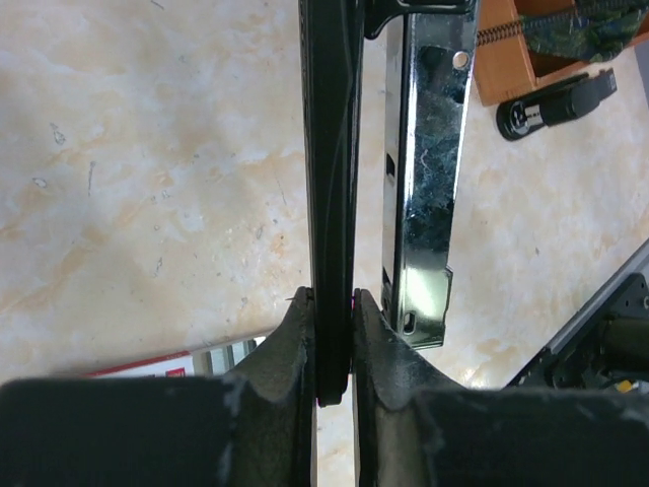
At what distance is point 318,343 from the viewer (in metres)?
0.109

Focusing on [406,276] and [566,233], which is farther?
[566,233]

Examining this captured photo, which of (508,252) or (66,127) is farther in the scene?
(508,252)

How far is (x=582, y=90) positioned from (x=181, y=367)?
362 mm

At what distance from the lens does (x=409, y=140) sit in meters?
0.107

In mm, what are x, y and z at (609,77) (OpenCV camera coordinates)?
(267, -155, 398)

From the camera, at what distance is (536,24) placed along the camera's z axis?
36.3 centimetres

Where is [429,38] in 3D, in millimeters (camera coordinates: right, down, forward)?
(24, -46, 98)

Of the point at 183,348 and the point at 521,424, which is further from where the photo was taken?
the point at 183,348

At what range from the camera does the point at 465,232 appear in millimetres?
361

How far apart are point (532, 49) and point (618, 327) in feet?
0.923

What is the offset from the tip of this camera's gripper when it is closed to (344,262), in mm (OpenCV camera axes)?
(0, -15, -47)

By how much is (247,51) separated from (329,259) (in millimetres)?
213

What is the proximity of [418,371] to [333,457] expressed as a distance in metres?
0.246

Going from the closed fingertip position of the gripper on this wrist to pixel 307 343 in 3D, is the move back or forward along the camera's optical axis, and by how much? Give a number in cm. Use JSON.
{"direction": "back", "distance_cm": 4.8}

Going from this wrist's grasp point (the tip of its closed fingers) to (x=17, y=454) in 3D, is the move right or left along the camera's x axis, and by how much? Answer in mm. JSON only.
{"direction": "left", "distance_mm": 26}

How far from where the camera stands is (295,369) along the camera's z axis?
0.265 feet

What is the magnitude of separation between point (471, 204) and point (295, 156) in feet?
0.538

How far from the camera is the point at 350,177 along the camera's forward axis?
9.4cm

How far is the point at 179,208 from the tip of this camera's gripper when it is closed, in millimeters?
137

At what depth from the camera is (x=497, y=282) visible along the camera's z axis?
1.243ft

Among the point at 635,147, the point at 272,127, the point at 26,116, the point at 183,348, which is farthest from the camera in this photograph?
the point at 635,147

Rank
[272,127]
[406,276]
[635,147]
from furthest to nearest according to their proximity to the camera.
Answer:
[635,147] → [272,127] → [406,276]

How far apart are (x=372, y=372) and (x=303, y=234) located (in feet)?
0.695

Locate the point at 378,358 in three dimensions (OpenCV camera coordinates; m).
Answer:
(0.011, 0.023, 0.086)

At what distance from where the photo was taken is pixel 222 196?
0.260 metres

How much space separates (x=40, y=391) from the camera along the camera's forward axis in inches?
1.33
